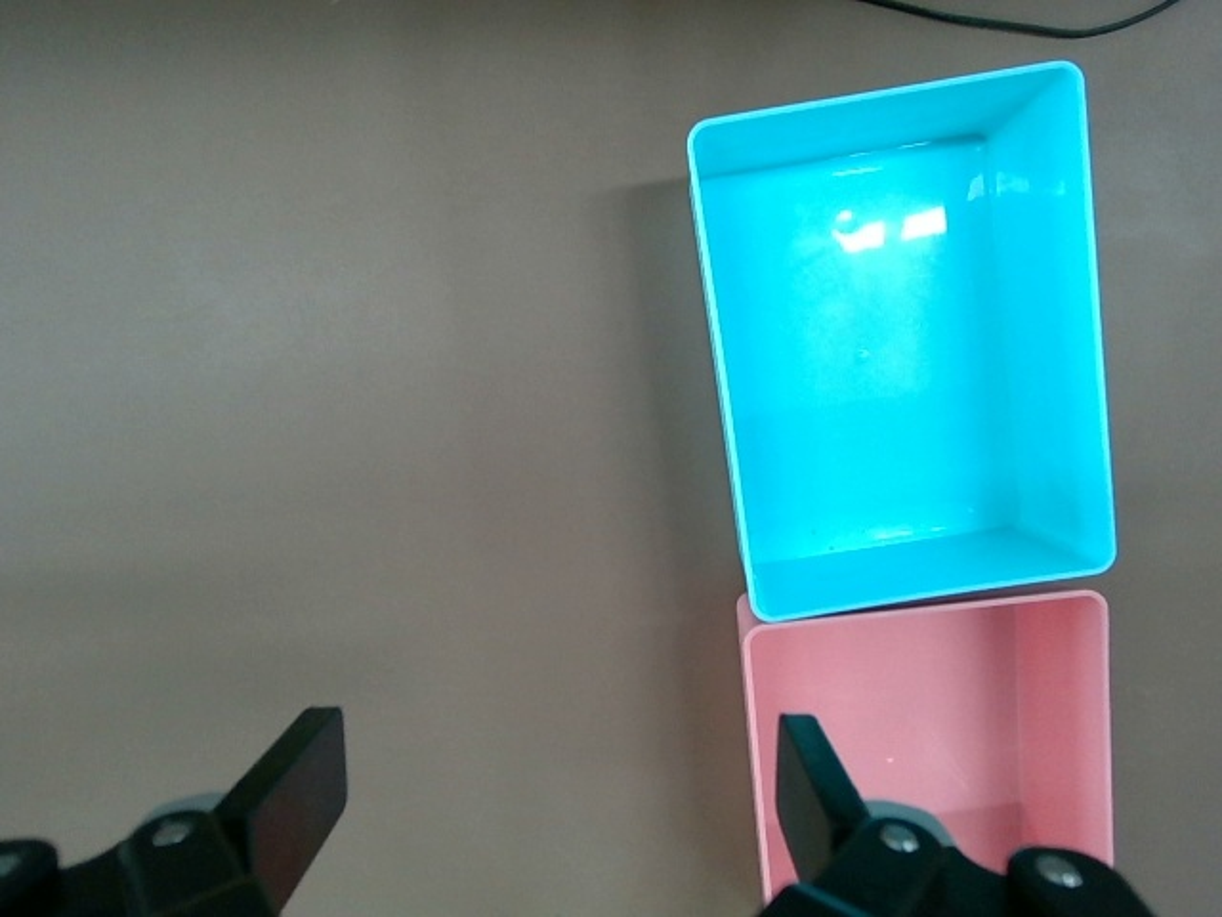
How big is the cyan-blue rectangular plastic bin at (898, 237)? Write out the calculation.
Actual span ≈ 32.3 cm
Opposite edges: (881, 92), (950, 593)
Span in the image = sqrt((950 - 881)^2 + (593 - 92)^2) = 506 px
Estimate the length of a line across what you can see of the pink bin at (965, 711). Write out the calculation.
Actual span ≈ 25.0 cm
Opposite edges: (750, 747), (1107, 737)
Span in the image = sqrt((1107 - 750)^2 + (747 - 737)^2) = 357 px
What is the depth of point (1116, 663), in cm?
58.6
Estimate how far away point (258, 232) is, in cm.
56.1
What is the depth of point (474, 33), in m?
0.54
